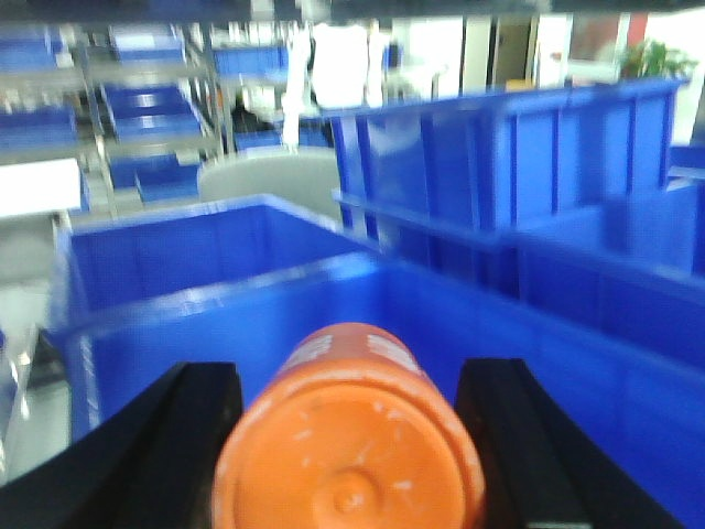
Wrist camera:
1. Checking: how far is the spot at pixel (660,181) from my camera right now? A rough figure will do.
0.74 m.
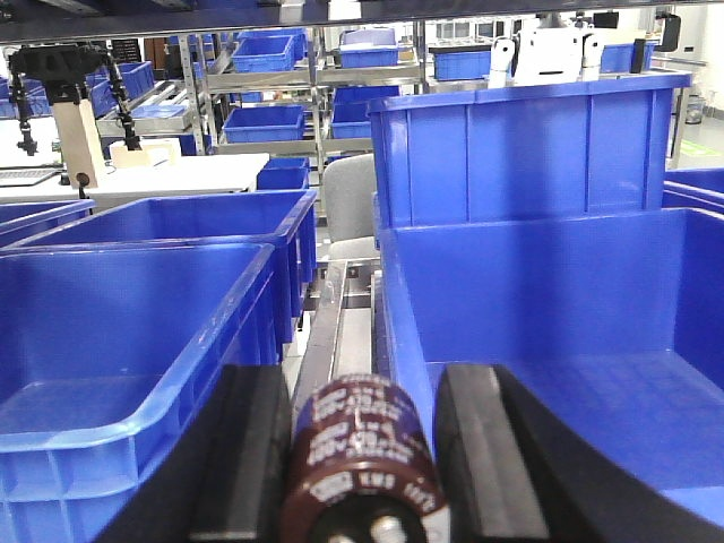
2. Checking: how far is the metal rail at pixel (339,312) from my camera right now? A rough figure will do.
0.88 m.
